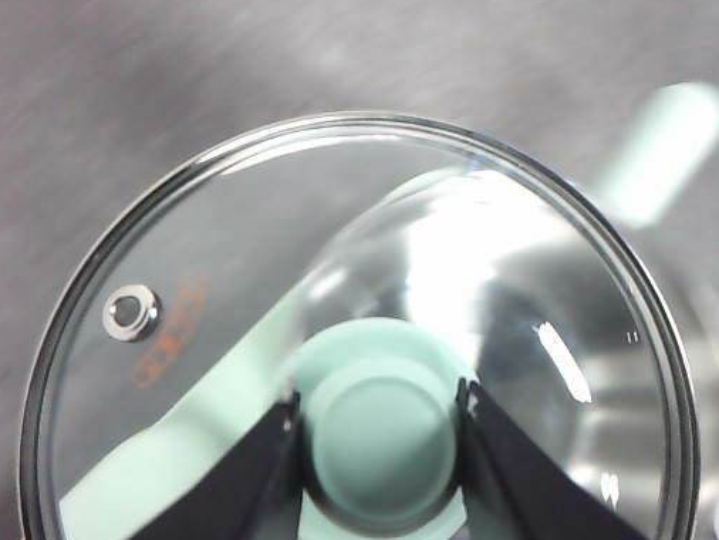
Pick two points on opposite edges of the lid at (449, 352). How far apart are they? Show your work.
Physical size ~ 15.7 cm
Edges: (39, 352), (679, 352)
Size in the image = 679 - 39 = 640 px
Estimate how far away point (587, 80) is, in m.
0.405
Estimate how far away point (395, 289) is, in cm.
17.3
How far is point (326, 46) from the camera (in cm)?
40.2
